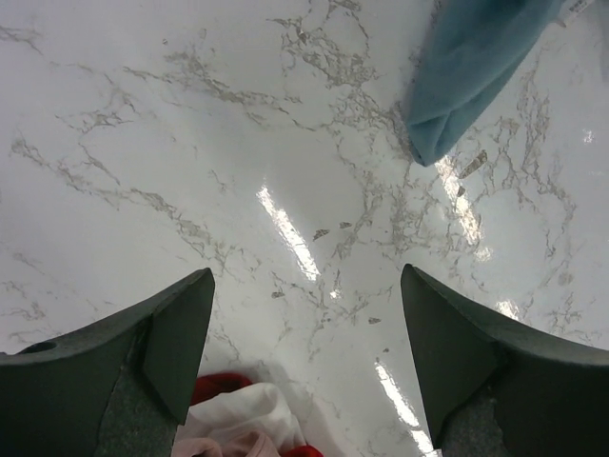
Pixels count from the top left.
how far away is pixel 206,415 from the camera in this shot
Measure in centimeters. I'd say 30.2 cm.
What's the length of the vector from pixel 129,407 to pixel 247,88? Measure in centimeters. Somewhere around 21.9 cm.
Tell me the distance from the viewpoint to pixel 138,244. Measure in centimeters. Its depth is about 28.6 cm.
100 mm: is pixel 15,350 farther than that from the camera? Yes
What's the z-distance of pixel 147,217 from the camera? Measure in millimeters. Maybe 279 mm.
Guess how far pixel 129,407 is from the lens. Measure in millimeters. Close to 81 mm.
